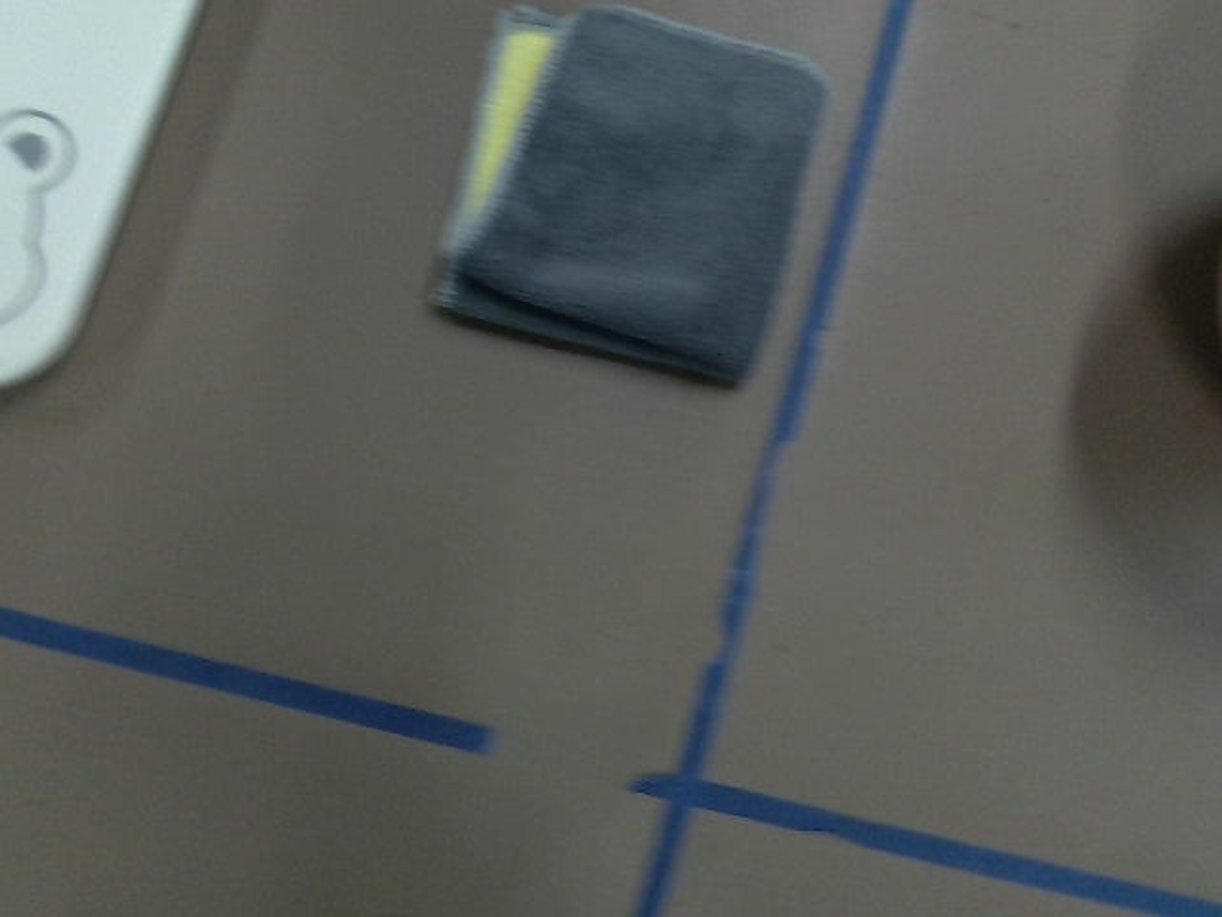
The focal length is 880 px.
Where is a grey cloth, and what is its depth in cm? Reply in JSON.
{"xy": [642, 193], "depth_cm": 32.6}
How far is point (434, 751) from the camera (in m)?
0.309
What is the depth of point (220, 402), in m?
0.316
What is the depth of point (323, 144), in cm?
32.9
